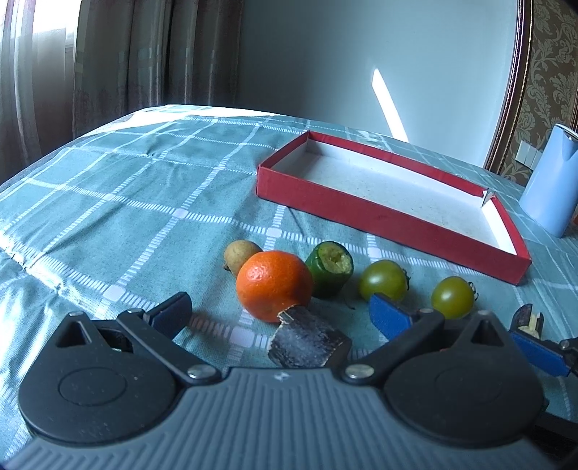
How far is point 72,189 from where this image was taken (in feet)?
0.802

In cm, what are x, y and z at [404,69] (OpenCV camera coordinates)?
(50.8, -65.5, 88.7)

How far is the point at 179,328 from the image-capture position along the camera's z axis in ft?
0.392

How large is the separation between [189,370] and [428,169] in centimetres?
40.9

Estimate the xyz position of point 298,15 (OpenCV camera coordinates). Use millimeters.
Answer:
(76, -953, 928)

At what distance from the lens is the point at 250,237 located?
8.87 inches

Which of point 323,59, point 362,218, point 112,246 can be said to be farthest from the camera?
point 323,59

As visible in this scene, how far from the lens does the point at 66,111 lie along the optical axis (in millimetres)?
533

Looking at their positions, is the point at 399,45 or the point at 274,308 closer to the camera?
the point at 274,308

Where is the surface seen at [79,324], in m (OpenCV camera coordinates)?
(-0.072, 0.034, 0.071)

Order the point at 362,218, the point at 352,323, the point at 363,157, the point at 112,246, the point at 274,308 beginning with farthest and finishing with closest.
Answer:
the point at 363,157
the point at 362,218
the point at 112,246
the point at 352,323
the point at 274,308

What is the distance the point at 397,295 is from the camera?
166 mm

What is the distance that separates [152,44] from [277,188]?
2.608 ft

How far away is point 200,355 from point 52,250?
6.35 inches

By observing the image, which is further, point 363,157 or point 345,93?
point 345,93

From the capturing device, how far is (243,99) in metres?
1.240

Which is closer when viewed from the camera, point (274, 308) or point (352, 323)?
point (274, 308)

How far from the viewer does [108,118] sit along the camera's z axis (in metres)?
0.719

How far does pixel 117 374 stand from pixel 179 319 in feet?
0.228

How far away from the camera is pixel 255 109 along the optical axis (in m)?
1.241

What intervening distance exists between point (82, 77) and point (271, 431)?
912mm

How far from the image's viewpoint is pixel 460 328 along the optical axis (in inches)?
3.11

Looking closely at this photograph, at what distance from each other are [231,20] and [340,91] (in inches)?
25.02
